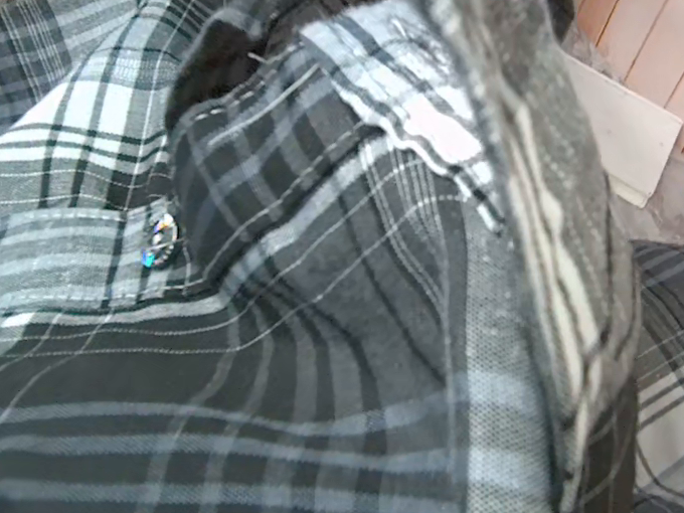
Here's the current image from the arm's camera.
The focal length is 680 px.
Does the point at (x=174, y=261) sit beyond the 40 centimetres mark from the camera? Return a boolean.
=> False
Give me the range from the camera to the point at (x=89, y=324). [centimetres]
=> Around 18.9 centimetres
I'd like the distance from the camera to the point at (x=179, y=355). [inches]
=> Around 6.9 inches
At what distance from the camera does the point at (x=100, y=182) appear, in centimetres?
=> Around 22.0 centimetres
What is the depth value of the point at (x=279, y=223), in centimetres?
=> Around 16.6 centimetres
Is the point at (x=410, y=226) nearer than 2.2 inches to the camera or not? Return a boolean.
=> False
